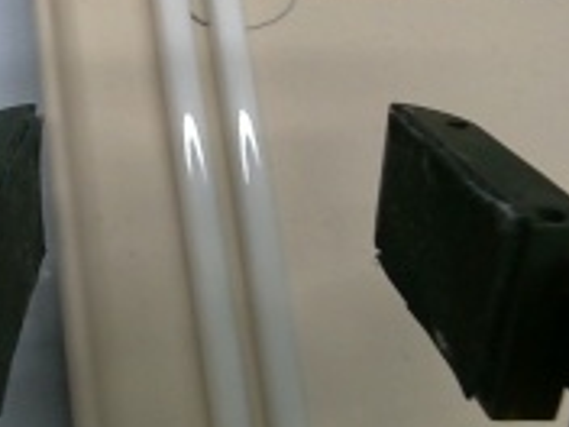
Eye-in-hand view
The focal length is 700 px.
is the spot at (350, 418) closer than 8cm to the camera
no
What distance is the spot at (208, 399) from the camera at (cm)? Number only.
12.0
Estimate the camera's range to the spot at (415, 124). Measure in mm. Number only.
99
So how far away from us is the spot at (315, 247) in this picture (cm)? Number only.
13.6
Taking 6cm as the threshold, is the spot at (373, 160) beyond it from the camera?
yes
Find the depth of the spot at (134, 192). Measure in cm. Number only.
12.7
